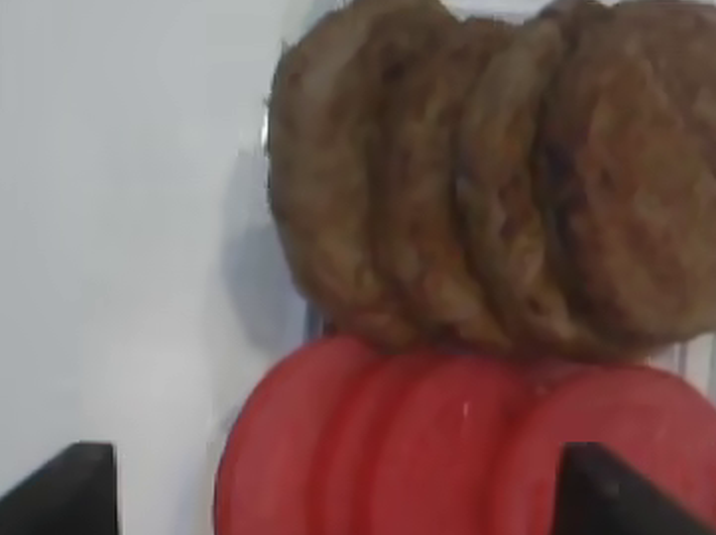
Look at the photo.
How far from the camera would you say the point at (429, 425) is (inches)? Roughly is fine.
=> Maybe 9in.
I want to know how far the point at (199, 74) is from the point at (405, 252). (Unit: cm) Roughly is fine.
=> Best guess: 10cm.
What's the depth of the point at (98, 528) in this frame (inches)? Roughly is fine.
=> About 4in from the camera.
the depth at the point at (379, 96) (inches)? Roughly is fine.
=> I'd say 9in.
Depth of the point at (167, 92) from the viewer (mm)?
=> That's 289mm.
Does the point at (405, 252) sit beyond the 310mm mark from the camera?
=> no
